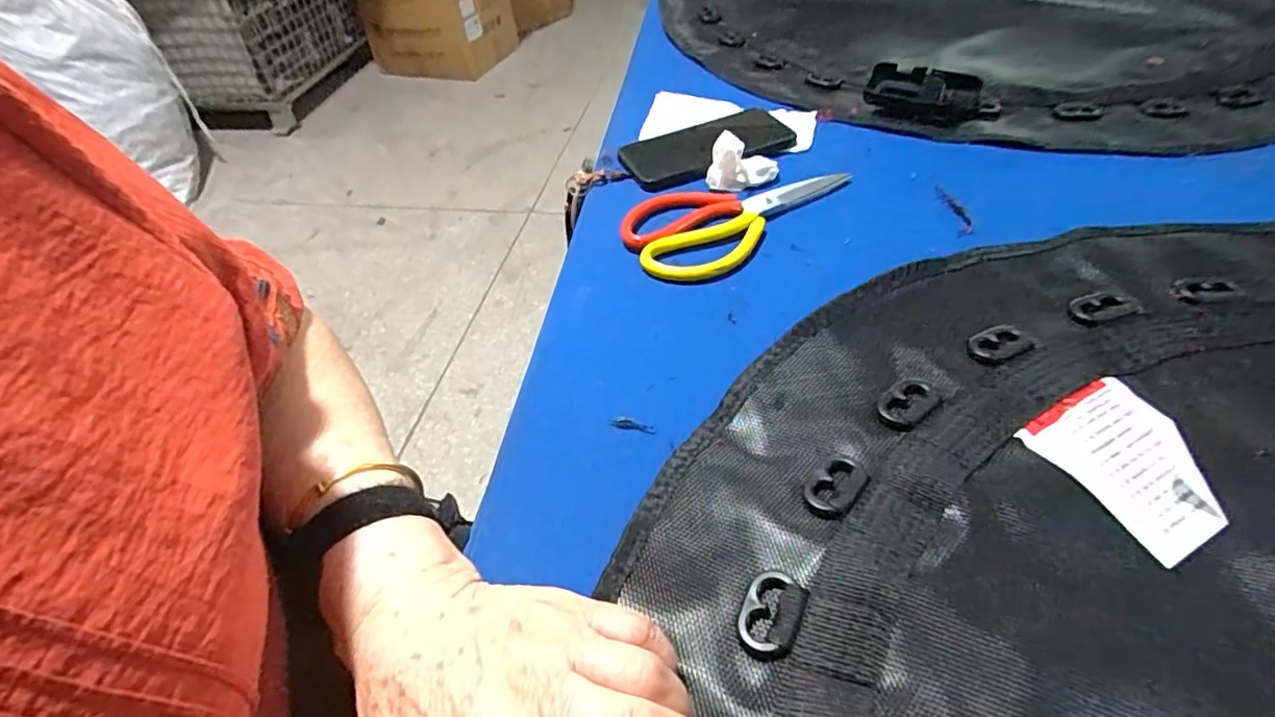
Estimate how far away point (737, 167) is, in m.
0.51
